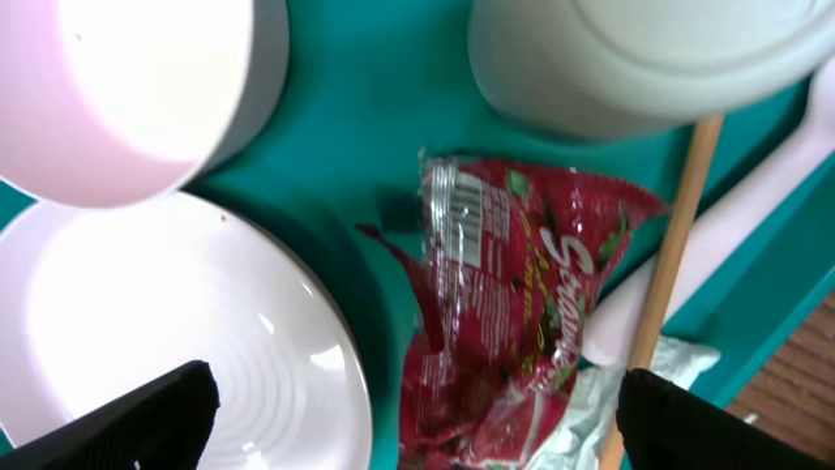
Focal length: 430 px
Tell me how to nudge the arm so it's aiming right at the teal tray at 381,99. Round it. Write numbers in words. One centimetre left; five centimetres up
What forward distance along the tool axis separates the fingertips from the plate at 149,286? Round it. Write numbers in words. Nine centimetres
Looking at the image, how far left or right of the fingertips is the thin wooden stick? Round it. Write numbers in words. Nine centimetres right
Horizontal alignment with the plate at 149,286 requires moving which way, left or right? Left
